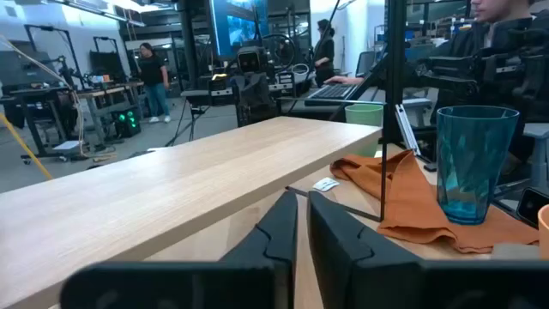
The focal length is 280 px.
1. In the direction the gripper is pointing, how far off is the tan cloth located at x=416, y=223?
229 millimetres
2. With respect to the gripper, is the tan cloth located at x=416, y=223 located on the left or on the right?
right
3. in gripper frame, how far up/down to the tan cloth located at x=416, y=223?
160 millimetres down
